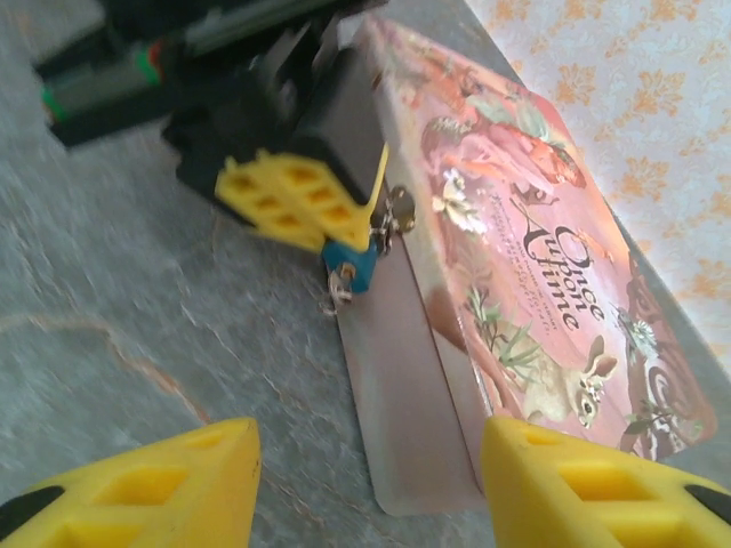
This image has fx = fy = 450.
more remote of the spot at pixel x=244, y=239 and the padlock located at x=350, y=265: spot at pixel x=244, y=239
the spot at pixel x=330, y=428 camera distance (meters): 0.214
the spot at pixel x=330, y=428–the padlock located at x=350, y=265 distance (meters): 0.090
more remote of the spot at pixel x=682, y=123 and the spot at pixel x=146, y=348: spot at pixel x=682, y=123
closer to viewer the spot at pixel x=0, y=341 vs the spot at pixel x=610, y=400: spot at pixel x=0, y=341
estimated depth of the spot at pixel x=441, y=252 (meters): 0.184
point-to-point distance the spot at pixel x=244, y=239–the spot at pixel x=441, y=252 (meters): 0.110
